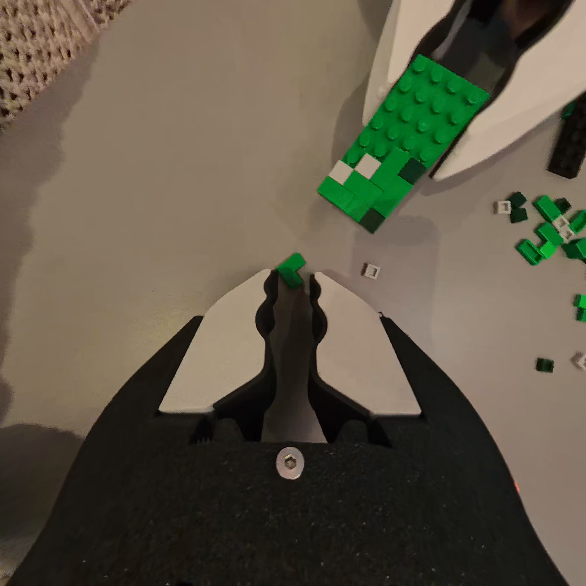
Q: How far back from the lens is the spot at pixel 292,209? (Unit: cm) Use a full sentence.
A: The camera is separated from the spot at pixel 292,209 by 14.7 cm.
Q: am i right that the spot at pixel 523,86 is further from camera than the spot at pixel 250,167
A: No.
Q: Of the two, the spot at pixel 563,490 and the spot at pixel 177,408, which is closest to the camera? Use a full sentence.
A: Between the spot at pixel 563,490 and the spot at pixel 177,408, the one closer to the camera is the spot at pixel 177,408.
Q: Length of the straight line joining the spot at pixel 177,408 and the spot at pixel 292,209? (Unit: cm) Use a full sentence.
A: Between the spot at pixel 177,408 and the spot at pixel 292,209, the distance is 12.0 cm.
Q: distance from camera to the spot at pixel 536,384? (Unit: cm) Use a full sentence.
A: The spot at pixel 536,384 has a depth from the camera of 15.5 cm.
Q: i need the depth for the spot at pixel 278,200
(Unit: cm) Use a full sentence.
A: Looking through the camera, the spot at pixel 278,200 is about 14.7 cm away.
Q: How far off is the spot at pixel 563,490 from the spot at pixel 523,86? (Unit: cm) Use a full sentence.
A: The distance of the spot at pixel 523,86 from the spot at pixel 563,490 is about 22.9 cm.
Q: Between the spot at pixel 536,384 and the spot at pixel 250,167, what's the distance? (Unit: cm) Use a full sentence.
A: Measured in 3D, the distance from the spot at pixel 536,384 to the spot at pixel 250,167 is 22.3 cm.
